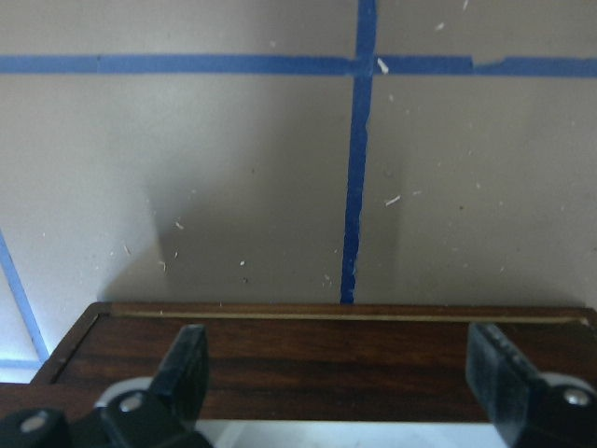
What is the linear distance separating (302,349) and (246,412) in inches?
2.08

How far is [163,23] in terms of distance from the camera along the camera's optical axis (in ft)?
0.728

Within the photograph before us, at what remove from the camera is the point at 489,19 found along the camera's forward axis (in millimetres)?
212

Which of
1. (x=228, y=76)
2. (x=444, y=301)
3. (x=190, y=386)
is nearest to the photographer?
(x=190, y=386)

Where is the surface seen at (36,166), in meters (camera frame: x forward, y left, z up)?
(0.266, 0.165, 0.034)

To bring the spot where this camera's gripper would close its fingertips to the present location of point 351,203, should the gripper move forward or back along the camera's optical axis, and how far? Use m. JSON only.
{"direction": "forward", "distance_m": 0.106}

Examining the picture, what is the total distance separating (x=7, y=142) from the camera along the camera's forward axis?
0.851 feet

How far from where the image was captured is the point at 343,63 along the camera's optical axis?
22.6 cm

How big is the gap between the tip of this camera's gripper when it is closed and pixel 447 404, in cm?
11.1

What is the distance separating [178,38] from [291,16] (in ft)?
0.196

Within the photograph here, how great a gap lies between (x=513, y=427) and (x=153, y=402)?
7.8 cm

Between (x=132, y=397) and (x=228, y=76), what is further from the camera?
(x=228, y=76)

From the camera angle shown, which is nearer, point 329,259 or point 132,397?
point 132,397

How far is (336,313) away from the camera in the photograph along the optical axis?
295 mm

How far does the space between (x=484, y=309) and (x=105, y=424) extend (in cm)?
25.9

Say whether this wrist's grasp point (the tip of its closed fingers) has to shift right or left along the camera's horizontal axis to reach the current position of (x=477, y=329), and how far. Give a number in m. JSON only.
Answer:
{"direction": "right", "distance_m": 0.042}

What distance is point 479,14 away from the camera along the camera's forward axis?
8.32 inches

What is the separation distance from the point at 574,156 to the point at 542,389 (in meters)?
0.187

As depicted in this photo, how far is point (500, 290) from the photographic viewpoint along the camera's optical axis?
0.291 m

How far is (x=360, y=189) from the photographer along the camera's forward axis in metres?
0.261

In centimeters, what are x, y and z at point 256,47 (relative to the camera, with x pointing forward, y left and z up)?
(22.5, 2.6, 9.0)

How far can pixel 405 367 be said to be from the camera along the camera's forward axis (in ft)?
0.831

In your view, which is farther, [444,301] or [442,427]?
[444,301]

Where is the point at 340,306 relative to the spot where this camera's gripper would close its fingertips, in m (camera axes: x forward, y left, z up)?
(0.141, -0.013, -0.019)

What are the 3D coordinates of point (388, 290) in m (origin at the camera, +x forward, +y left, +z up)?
(0.297, -0.056, -0.046)

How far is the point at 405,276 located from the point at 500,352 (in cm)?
17.2

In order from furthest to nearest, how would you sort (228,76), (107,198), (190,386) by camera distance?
(107,198) → (228,76) → (190,386)
